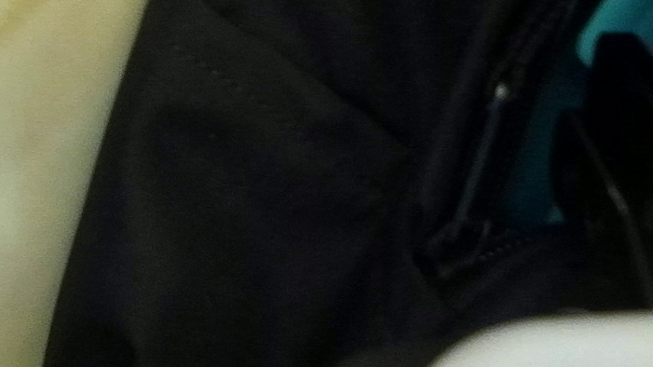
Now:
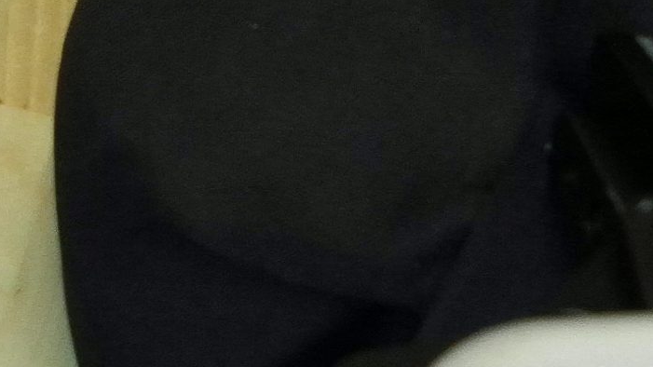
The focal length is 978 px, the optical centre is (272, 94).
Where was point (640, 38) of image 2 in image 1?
moved
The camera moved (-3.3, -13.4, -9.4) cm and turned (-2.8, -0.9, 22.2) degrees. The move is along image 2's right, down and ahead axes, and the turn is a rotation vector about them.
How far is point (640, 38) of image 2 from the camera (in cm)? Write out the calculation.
Same point in image 1: it moved, so can't triangulate
Depth ~ 15.4 cm
